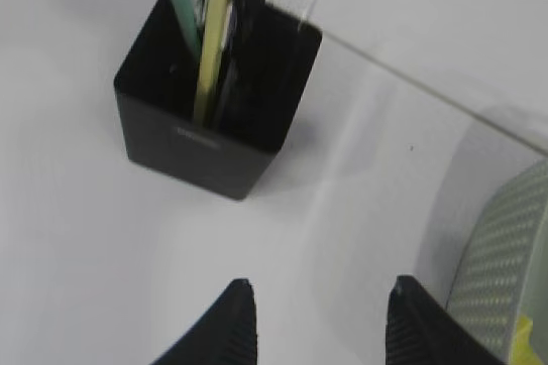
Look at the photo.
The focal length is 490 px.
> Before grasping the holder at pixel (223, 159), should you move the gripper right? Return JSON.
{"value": false}
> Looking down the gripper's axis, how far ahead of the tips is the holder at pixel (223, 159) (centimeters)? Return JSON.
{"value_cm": 12.4}
